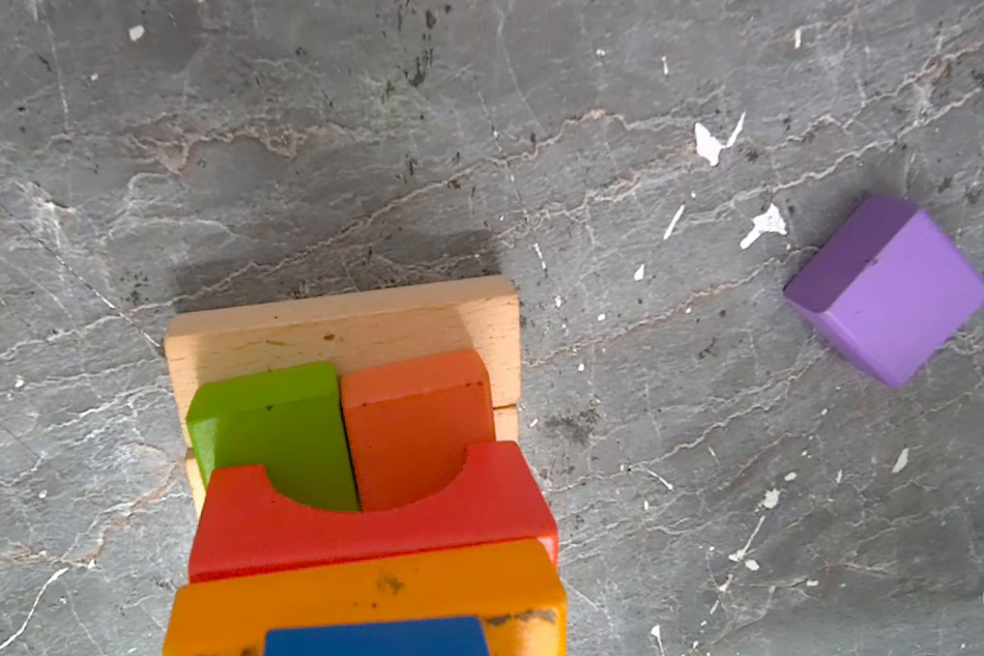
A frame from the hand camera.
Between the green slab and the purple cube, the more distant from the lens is the purple cube.
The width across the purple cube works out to 3.4 cm.
